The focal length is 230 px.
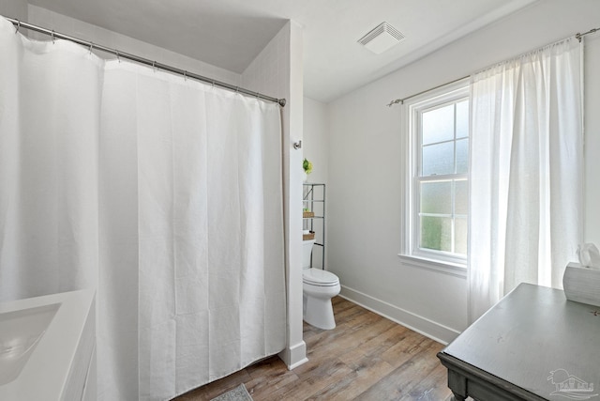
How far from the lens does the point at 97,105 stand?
1.11 meters

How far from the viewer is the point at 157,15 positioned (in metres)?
1.63

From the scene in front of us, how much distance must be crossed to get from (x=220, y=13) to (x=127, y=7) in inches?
23.9

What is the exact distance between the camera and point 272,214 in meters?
1.67

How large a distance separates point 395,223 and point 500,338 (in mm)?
1599

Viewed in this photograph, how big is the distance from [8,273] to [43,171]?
0.43 metres

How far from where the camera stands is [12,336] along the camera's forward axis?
59 cm

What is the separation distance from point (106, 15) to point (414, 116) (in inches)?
100

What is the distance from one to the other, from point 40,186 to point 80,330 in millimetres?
850

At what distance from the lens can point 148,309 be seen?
3.95ft

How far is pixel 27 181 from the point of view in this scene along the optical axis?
3.24 ft

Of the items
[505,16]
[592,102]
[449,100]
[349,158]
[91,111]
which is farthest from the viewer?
[349,158]

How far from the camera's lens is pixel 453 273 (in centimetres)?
187

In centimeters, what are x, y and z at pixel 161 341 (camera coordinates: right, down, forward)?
(-73, 75, 124)

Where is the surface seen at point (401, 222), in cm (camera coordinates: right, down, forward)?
(96, 20, 221)

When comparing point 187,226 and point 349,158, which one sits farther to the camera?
point 349,158

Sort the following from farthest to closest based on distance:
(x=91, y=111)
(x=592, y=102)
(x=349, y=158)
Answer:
(x=349, y=158), (x=592, y=102), (x=91, y=111)

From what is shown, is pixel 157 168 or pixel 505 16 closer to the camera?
pixel 157 168

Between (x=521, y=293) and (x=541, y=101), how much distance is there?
115 centimetres

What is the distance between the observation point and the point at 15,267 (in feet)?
3.12

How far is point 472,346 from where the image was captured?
27.2 inches

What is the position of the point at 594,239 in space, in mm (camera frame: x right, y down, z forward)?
(1619, 216, 1282)

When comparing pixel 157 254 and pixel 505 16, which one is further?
pixel 505 16
